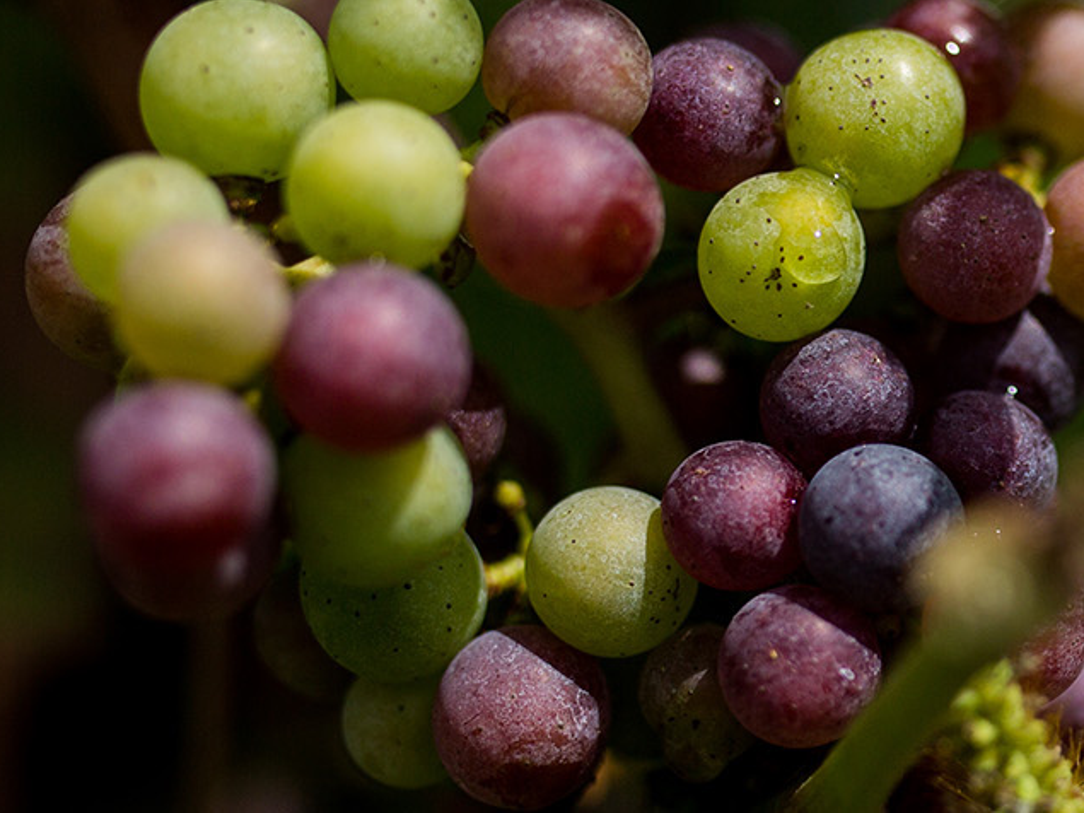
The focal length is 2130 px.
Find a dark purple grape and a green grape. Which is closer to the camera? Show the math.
Dark purple grape: at (180, 497), depth: about 12.4 cm
Green grape: at (233, 86), depth: about 14.9 cm
Compare the depths: 12.4 < 14.9
Closer to the camera: dark purple grape
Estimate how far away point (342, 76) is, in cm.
15.8
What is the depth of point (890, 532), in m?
0.144
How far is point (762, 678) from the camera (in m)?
0.147
